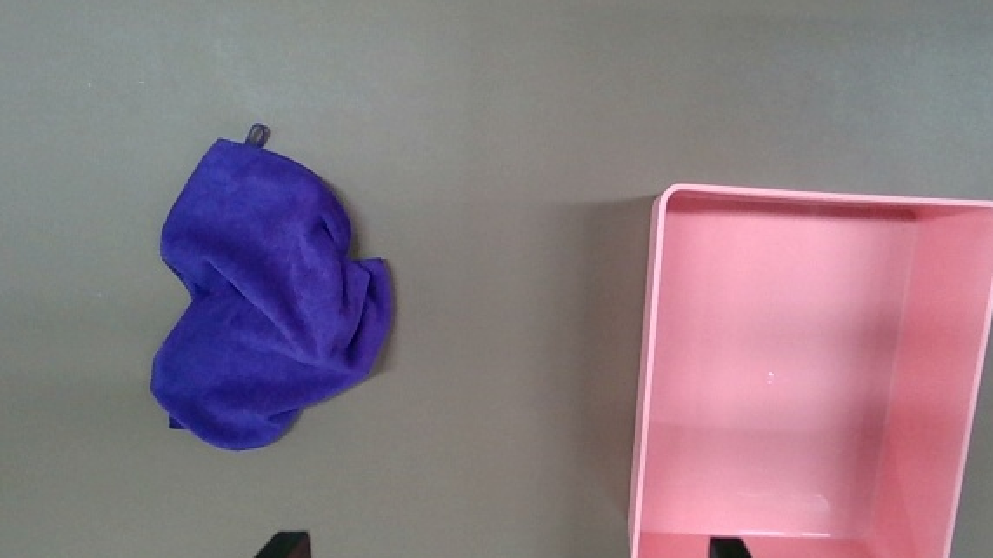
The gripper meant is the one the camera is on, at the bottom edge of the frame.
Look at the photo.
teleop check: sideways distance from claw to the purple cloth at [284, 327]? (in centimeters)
20.6 centimeters to the left.
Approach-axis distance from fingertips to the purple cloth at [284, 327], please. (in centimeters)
Roughly 37.5 centimeters.
